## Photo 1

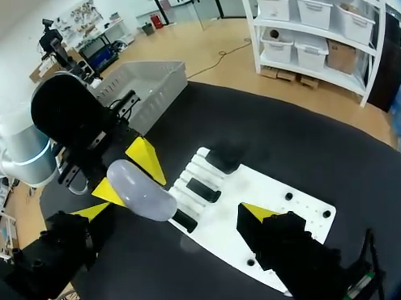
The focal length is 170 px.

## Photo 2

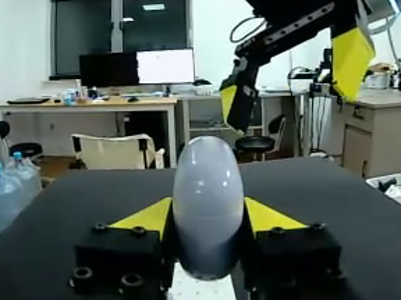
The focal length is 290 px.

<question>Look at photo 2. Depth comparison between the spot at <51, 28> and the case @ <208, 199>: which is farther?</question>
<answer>The spot at <51, 28></answer>
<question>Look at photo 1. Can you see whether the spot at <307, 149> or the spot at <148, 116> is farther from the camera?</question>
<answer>The spot at <148, 116></answer>
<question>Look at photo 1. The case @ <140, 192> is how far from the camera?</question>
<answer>Approx. 98 millimeters</answer>
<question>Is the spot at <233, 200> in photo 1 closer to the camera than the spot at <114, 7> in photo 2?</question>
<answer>Yes</answer>
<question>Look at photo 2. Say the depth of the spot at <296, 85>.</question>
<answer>Approx. 2450 millimeters</answer>
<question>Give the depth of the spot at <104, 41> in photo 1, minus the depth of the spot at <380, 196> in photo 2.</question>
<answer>2418 millimeters</answer>
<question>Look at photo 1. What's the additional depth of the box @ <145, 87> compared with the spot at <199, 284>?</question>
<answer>Approx. 346 millimeters</answer>
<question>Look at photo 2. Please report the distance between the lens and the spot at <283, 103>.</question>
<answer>Approx. 2673 millimeters</answer>
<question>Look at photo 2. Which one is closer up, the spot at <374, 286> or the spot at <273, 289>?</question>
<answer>The spot at <273, 289></answer>
